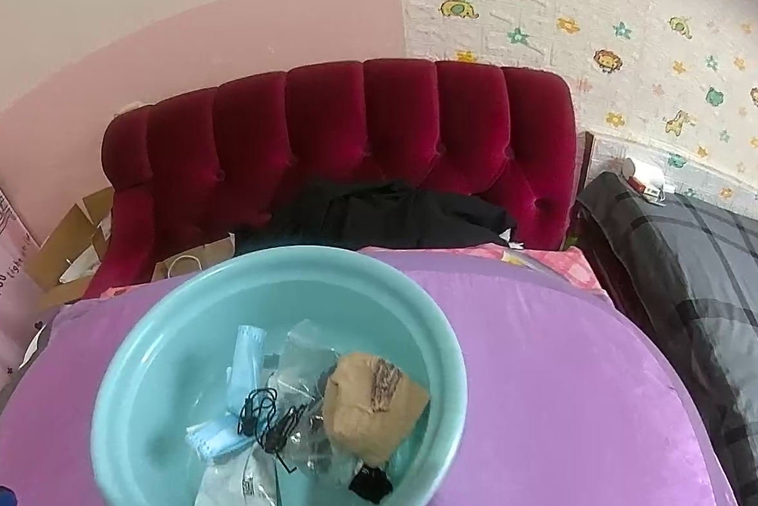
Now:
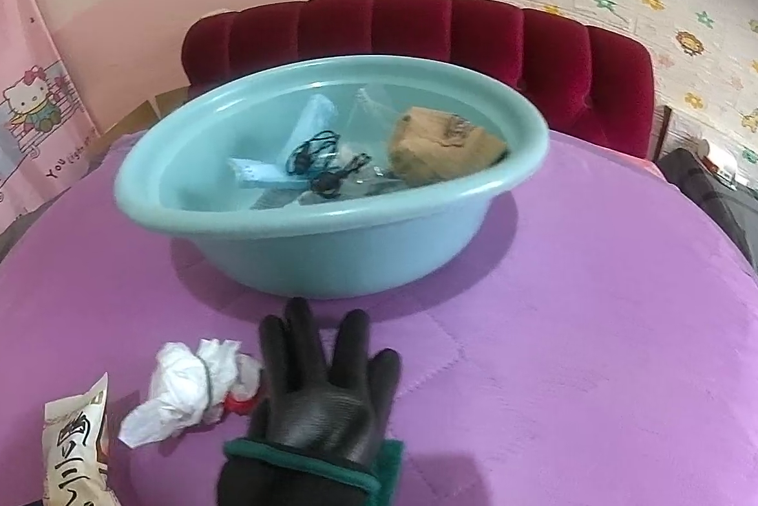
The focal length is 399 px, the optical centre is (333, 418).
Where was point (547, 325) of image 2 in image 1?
out of view
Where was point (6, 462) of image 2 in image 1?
out of view
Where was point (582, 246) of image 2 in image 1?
[504, 434]
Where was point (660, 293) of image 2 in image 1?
[576, 463]
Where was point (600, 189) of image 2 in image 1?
[525, 341]
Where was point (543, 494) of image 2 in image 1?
out of view
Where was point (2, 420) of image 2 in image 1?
out of view
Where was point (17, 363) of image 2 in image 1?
out of view
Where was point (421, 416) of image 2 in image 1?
out of view
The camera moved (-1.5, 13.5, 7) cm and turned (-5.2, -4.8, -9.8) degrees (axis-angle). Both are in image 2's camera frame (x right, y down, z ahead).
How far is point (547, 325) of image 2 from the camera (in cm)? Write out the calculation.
Match in image 1: out of view, so can't triangulate
Estimated depth ≈ 20.5 cm
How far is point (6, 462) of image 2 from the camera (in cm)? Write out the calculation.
Match in image 1: out of view, so can't triangulate
Estimated depth ≈ 22.2 cm
